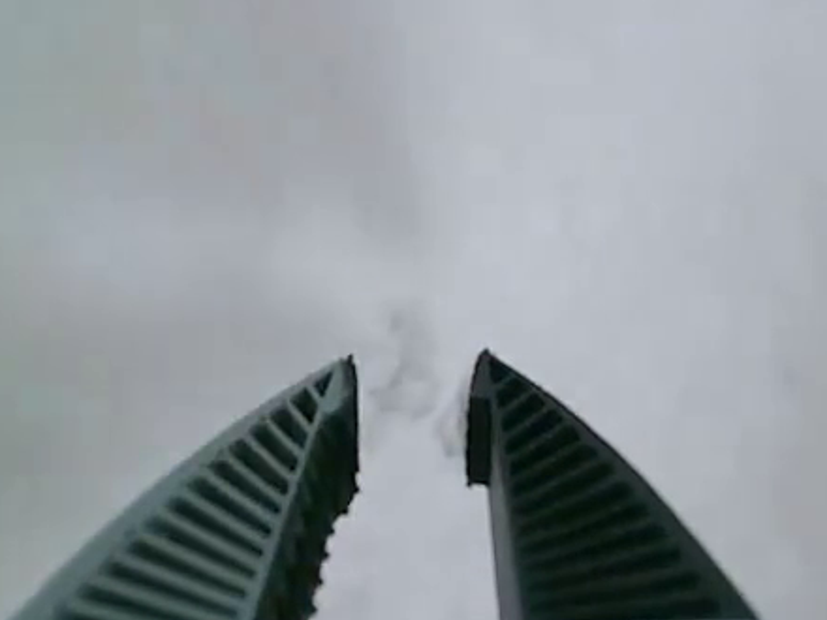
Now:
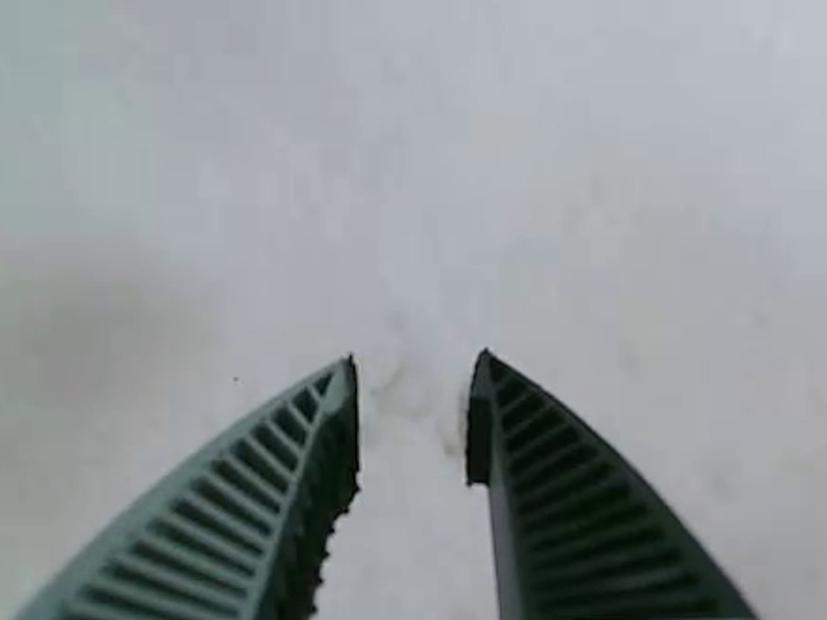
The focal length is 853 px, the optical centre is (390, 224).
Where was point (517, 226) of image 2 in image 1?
[666, 197]
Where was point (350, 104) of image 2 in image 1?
[473, 30]
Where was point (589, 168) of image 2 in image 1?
[764, 129]
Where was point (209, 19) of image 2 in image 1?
out of view
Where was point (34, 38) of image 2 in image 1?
out of view
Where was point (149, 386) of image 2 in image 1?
[196, 368]
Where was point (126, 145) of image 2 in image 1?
[186, 68]
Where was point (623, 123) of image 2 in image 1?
[813, 74]
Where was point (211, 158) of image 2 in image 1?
[292, 91]
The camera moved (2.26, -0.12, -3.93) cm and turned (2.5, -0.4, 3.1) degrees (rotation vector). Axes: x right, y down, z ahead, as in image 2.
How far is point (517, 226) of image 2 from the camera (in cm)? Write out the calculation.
In image 1: (666, 197)
Lens distortion: small
Without the rotation = (666, 197) rotated by (-2.5, 0.4, -3.1) degrees = (672, 219)
Shift in x = 672 − 517 = 155 px
Pixels from centre = 672 − 390 = 282 px
Depth = (focal length × move right − pixels from centre × move ahead) / shift = (853 × 2.26 − 282 × (-3.93)) / 155 = (1927.78 − (-1108.26)) / 155 = 3036.04 / 155 = 19.6 cm
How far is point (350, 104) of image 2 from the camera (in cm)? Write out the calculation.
In image 1: (473, 30)
Lens distortion: small
Without the rotation = (473, 30) rotated by (-2.5, 0.4, -3.1) degrees = (469, 64)
Shift in x = 469 − 350 = 119 px
Pixels from centre = 469 − 390 = 79 px
Depth = (focal length × move right − pixels from centre × move ahead) / shift = (853 × 2.26 − 79 × (-3.93)) / 119 = (1927.78 − (-310.47)) / 119 = 2238.25 / 119 = 18.8 cm
